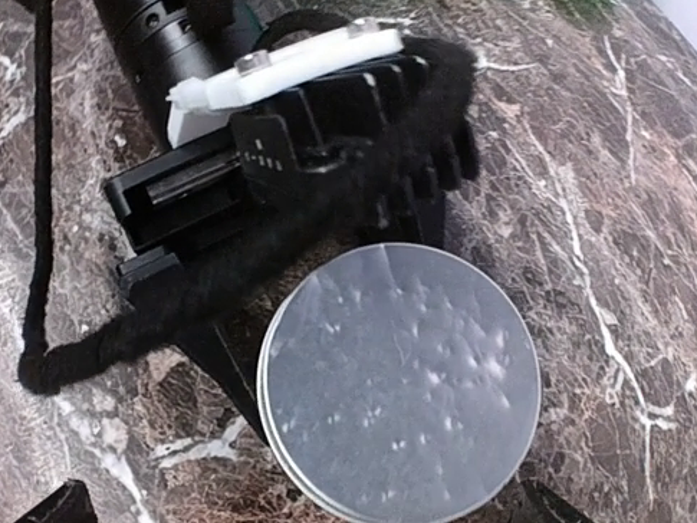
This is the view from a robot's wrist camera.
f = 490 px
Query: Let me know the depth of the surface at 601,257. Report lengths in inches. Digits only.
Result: 10
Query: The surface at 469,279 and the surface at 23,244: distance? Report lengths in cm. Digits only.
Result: 19
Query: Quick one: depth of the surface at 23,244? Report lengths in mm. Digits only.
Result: 186
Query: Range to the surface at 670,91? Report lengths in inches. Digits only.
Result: 14
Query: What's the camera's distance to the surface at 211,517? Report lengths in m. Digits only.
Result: 0.16
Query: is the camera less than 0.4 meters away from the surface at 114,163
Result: Yep
